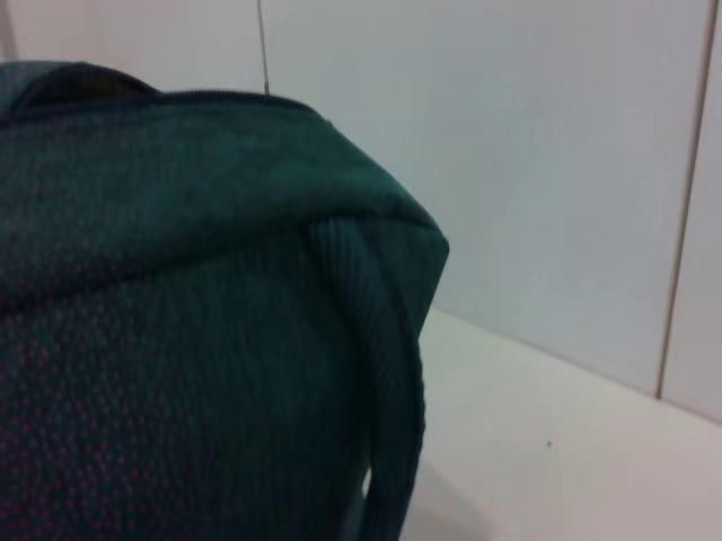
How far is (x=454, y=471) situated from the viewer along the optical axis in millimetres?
343

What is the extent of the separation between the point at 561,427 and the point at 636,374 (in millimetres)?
55

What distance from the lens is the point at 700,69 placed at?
0.307 metres

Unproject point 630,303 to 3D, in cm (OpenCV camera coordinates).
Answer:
(14.2, 1.6, 37.3)

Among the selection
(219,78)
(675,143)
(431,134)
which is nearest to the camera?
(675,143)

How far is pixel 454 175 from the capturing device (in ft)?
1.400

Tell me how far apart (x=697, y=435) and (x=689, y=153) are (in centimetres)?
14.8

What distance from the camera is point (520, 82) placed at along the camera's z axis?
0.372m

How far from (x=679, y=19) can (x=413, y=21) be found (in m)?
0.158

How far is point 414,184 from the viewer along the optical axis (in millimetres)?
455

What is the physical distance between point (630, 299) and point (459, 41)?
17.3cm

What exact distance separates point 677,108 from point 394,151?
0.187m

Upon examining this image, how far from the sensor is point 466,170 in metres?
0.419

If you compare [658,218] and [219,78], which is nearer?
[658,218]

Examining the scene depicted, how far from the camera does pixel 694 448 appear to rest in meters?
0.355

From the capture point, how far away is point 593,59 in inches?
13.34

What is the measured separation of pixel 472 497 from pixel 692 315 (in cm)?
14.6

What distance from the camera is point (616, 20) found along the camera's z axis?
0.325 meters

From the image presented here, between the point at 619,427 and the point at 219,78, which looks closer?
the point at 619,427

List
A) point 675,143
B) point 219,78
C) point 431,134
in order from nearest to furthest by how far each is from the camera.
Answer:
point 675,143 < point 431,134 < point 219,78

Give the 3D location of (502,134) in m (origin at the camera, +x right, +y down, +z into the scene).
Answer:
(0.077, -0.080, 0.392)

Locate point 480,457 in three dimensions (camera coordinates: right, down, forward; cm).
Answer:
(5.8, 9.5, 35.4)

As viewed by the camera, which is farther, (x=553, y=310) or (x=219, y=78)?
(x=219, y=78)
